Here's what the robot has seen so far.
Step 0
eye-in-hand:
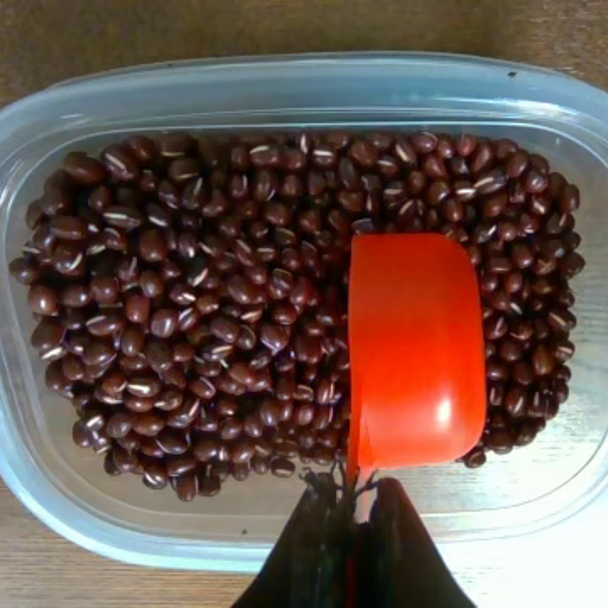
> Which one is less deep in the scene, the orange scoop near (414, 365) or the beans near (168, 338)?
the orange scoop
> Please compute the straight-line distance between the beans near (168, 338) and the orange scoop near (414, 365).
0.063 meters
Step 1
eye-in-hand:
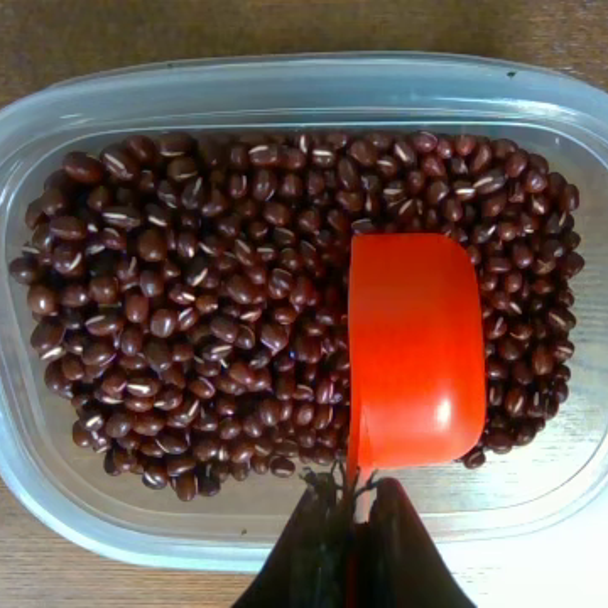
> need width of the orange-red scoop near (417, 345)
0.029 meters
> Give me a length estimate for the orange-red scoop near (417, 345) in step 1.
0.051 meters
